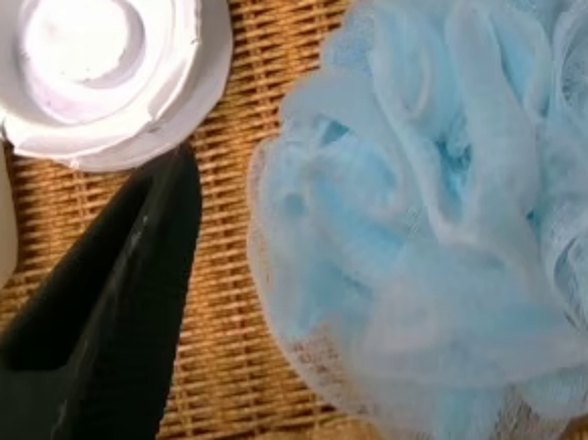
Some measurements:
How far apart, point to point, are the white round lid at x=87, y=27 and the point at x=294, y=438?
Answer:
Somewhere around 0.176 metres.
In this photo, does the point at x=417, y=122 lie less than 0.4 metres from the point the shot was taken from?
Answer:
Yep
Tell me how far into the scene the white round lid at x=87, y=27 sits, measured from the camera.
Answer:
Maybe 0.256 metres.
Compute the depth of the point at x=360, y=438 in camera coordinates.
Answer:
Depth: 0.234 metres.
